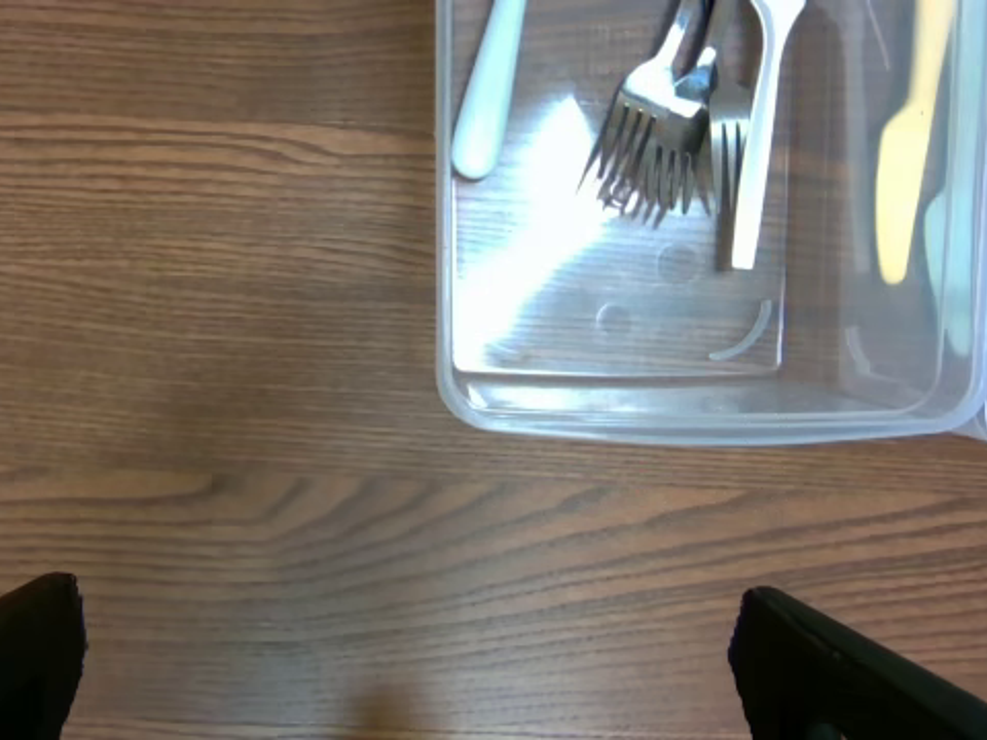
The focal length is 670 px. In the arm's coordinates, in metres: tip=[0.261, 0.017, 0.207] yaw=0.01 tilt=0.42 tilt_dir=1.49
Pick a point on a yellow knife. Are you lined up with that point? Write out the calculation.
Yellow knife: at (905, 144)
Going straight down, the gripper lands at: (391, 428)
Gap right in the picture ≈ 0.237 m
Gap up in the picture ≈ 0.133 m
Picture right, in the arm's axes = (cos(yaw), sin(yaw)) = (cos(0.01), sin(0.01)) = (1.000, 0.010)
Picture up, in the arm's axes = (-sin(yaw), cos(yaw)) = (-0.010, 1.000)
Move = gap right · picture right + gap up · picture up = 0.237 · (1.000, 0.010) + 0.133 · (-0.010, 1.000) = (0.236, 0.135) m
Target = tip + move = (0.261, 0.017) + (0.236, 0.135) = (0.497, 0.152) m
Distance to move = √(0.236² + 0.135²) = 0.272 m
Lined up (within 0.02 m)? 0.272 ≥ 0.02, so no
